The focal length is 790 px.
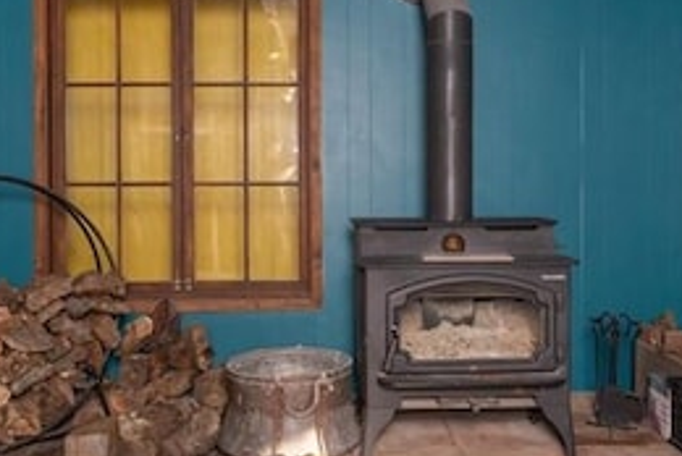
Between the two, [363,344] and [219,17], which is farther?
[219,17]

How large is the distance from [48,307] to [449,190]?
1.63 metres

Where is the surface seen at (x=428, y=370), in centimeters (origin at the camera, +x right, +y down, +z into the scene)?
(30, 48, 270)

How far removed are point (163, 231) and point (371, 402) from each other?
4.94ft

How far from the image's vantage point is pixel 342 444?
2.81m

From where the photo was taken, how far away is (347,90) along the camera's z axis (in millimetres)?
3585

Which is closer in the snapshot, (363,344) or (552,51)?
(363,344)

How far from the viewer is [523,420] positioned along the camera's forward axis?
125 inches

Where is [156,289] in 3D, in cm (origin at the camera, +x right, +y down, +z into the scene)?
(-86, 28, 371)

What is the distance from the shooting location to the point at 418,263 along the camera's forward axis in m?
2.69

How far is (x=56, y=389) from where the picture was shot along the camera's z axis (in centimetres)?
306

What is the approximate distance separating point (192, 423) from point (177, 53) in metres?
1.71

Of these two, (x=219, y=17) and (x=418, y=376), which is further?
(x=219, y=17)

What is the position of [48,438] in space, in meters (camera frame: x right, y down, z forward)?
(-1.08, 0.78, 2.97)

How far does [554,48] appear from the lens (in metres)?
3.59

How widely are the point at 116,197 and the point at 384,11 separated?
59.7 inches

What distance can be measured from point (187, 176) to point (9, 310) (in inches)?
40.3

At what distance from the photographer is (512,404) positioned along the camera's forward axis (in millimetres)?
2794

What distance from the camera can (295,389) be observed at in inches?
107

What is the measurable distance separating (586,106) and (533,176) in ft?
1.33

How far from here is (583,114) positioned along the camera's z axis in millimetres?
3604
